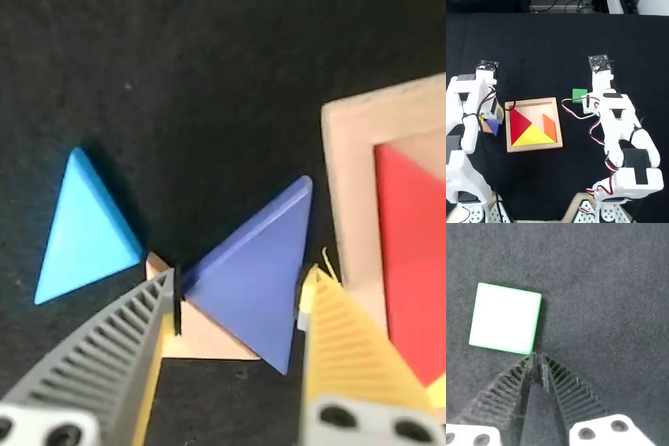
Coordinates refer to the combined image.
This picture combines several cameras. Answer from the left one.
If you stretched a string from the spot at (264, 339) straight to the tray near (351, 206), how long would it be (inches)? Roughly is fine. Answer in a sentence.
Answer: Going straight from the spot at (264, 339) to the tray near (351, 206) covers 2 in.
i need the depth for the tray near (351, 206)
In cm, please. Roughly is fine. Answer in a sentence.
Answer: The distance from the camera to the tray near (351, 206) is 11 cm.
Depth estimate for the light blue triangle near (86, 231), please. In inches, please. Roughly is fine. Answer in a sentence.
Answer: In camera coordinates, the light blue triangle near (86, 231) has a depth of 4 in.
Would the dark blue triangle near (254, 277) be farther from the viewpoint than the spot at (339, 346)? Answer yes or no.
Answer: yes
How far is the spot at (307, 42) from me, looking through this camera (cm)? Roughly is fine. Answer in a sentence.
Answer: The camera sees the spot at (307, 42) at a depth of 10 cm.
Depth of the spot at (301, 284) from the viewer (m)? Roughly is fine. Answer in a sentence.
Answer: The spot at (301, 284) appears at a camera distance of 0.12 m.
